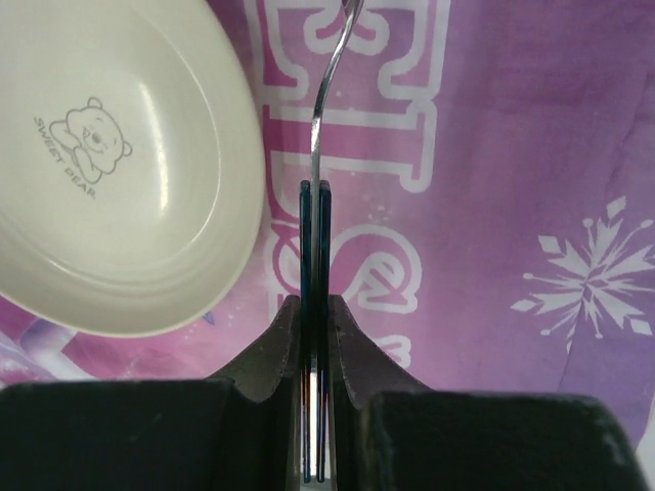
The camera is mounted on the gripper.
[request] Find the distance between point 89,142 and the camera. Answer in centimetres.
[reply] ~19.4 cm
[request] How far from the camera would you say point 350,260 is (centimetres)?
[reply] ~19.6 cm
[request] Point 467,331 is how far from the camera (centimetres)?
[reply] ~20.3 cm
[request] What is the depth value of point 245,193 (centimetres)?
[reply] ~17.9 cm
[request] How far off is point 467,331 from point 63,48 (centimetres)?
[reply] ~23.1 cm
[request] Point 166,345 and point 350,260: distance (centimetres)?
[reply] ~13.3 cm
[request] So how far away from us is point 63,48 in this picture (centimetres)?
[reply] ~17.5 cm
